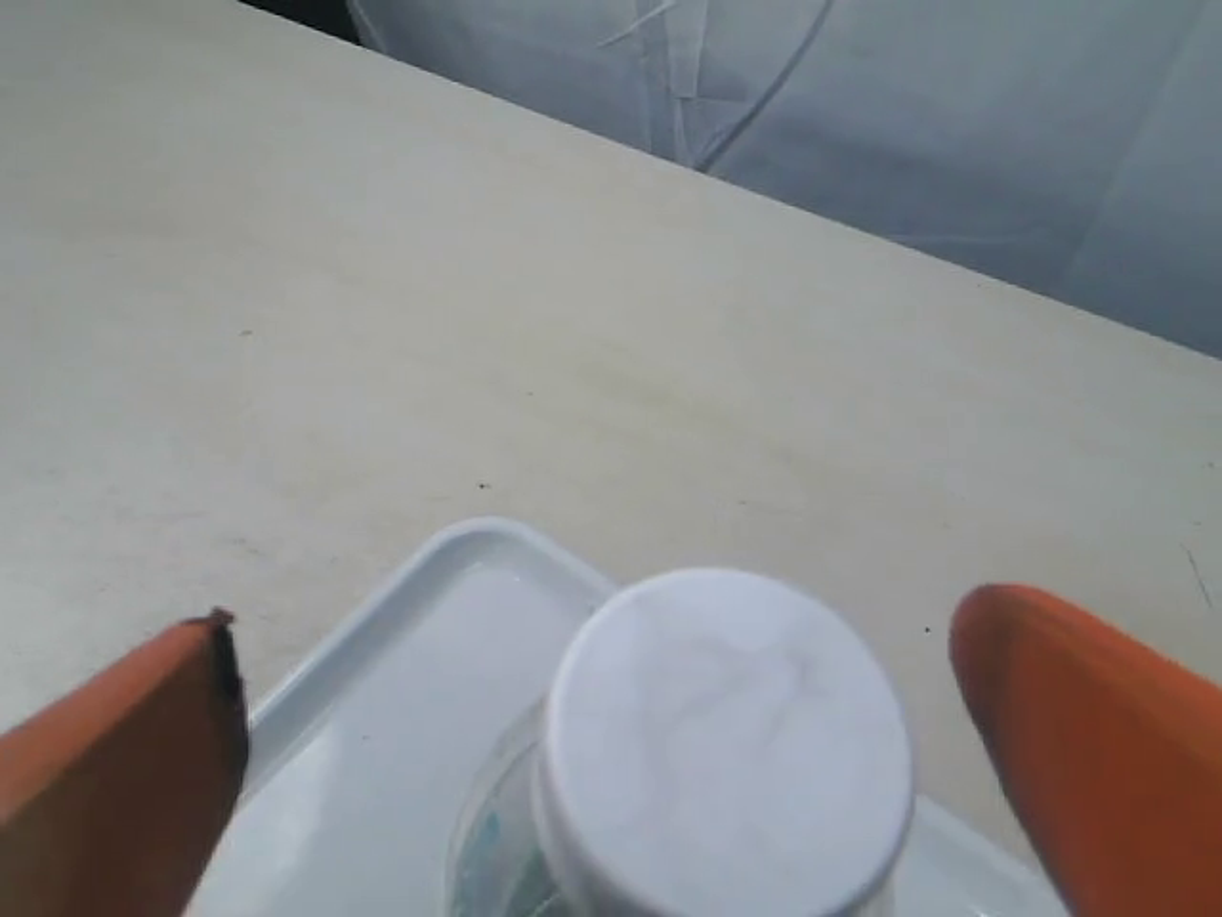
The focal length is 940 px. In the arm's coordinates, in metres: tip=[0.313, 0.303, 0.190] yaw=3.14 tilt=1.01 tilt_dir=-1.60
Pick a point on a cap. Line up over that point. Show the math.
Cap: pixel (724, 736)
Where the gripper would land: (620, 685)
Error right in the image: about 0.008 m
Error up in the image: about -0.014 m
Image right, in the arm's axes = (cos(yaw), sin(yaw)) = (cos(3.14), sin(3.14)) = (-1.000, 0.002)
Image up, in the arm's axes = (-sin(yaw), cos(yaw)) = (-0.002, -1.000)
Move = error right * image right + error up * image up = 0.008 * (-1.000, 0.002) + (-0.014) * (-0.002, -1.000) = (-0.008, 0.014) m
New position = tip + move = (0.313, 0.303) + (-0.008, 0.014) = (0.305, 0.317) m
Distance to move = sqrt((-0.008)^2 + 0.014^2) = 0.016 m
Lined up before the move (within 0.02 m)? 0.016 < 0.02, so yes
